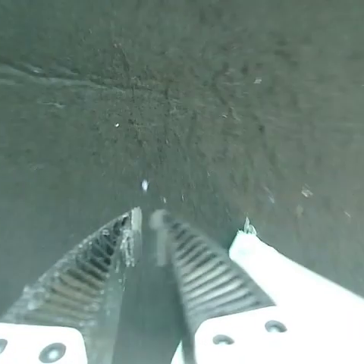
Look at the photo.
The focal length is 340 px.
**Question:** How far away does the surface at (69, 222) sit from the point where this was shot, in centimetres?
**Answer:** 20.9 cm

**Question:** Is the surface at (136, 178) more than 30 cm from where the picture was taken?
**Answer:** no

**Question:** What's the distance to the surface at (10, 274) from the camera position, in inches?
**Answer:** 8.4 in

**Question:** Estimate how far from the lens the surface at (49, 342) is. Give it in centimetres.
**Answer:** 7.2 cm

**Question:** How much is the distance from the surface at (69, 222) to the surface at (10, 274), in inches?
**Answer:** 2.0 in

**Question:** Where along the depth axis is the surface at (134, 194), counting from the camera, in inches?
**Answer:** 8.2 in

